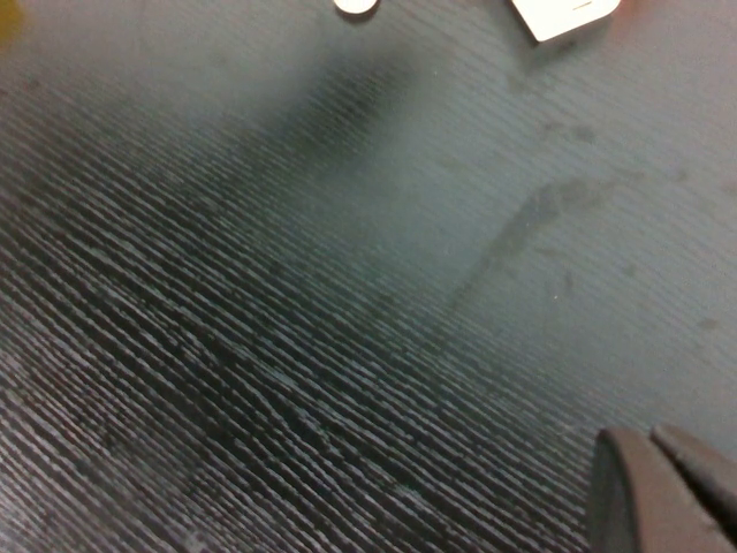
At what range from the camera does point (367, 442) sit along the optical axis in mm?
295

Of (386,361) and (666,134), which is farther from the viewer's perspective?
(666,134)

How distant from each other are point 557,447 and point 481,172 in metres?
0.131

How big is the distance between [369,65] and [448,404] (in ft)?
0.566

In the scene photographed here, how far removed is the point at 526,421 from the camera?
0.977 ft

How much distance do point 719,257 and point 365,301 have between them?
16.2cm

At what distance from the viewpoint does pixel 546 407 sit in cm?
29.9

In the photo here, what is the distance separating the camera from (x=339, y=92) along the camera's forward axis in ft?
1.131

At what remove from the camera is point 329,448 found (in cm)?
29.4

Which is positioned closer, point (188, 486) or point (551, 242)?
point (188, 486)

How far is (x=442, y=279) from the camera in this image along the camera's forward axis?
0.317 meters

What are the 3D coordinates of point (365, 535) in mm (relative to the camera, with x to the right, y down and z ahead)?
(0, 99, 284)

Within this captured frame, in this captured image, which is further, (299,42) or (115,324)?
(299,42)

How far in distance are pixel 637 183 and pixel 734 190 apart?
0.045 m

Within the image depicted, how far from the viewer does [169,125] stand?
0.339 meters

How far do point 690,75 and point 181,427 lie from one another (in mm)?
295

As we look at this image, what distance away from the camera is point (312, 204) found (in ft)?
1.072

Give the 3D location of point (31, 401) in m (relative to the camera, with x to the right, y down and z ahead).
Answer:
(-0.142, 0.047, 0.300)

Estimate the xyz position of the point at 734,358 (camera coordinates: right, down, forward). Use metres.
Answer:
(0.160, 0.029, 0.306)

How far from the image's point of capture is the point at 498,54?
352mm

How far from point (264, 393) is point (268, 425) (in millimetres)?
14
